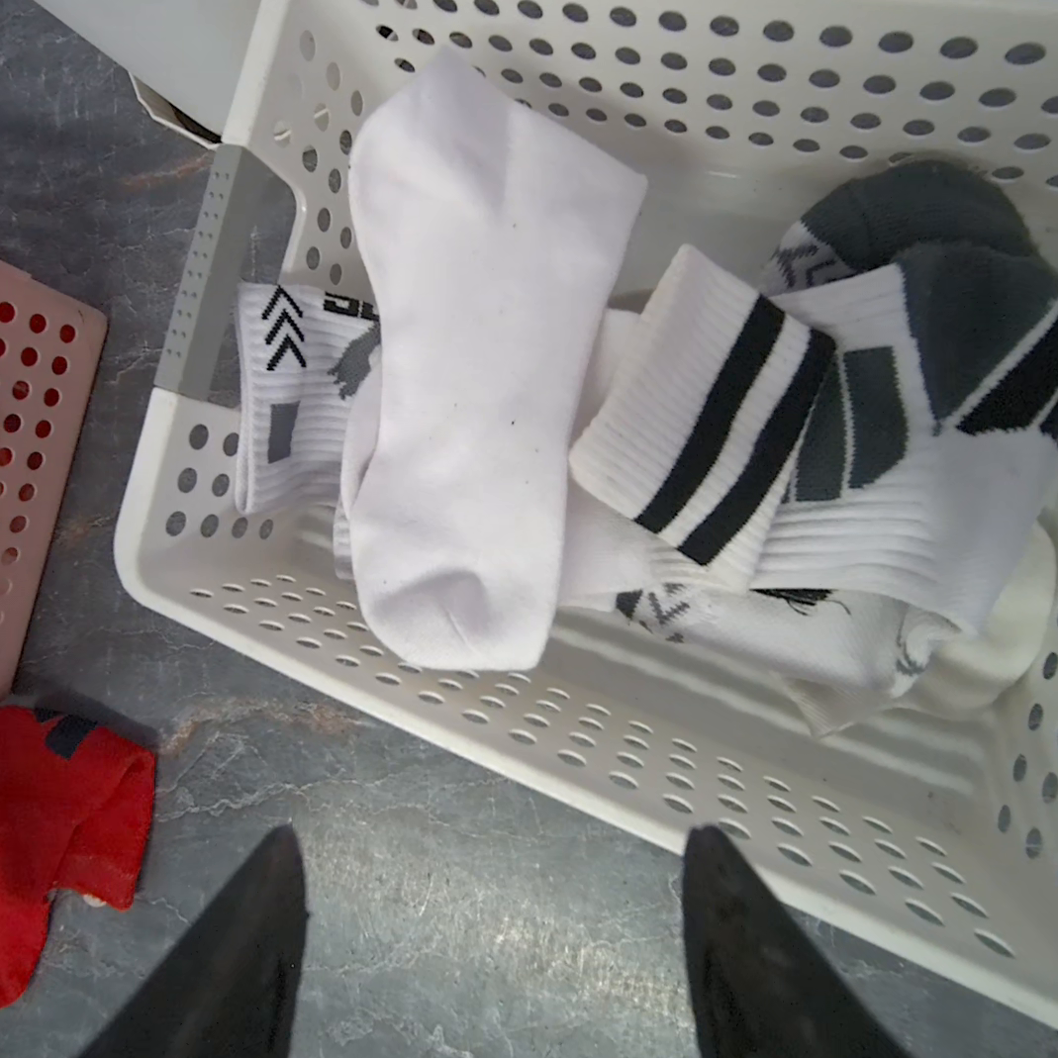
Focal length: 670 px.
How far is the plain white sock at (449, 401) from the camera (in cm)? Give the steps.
Real span ~ 16.0 cm
Opposite edges: (396, 653), (513, 102)
Span in pixels = sqrt((513 - 396)**2 + (653 - 102)**2) = 563 px
Distance = focal length * real span / span in pixels = 670 * 16.0 / 563 = 19.0 cm
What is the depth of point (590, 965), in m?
0.25
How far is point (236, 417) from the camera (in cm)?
24.1
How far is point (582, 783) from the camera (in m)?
0.18
